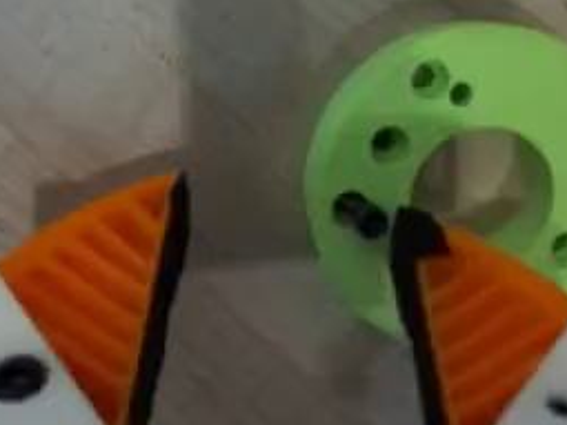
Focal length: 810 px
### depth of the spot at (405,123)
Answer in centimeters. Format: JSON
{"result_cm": 20.9}

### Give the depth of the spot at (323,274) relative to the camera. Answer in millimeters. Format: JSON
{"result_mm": 233}

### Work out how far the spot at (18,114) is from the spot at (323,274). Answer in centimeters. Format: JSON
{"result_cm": 9.4}

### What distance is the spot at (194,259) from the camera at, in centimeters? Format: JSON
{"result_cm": 22.8}

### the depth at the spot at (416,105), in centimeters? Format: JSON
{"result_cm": 20.5}

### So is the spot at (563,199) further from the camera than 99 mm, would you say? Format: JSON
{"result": true}

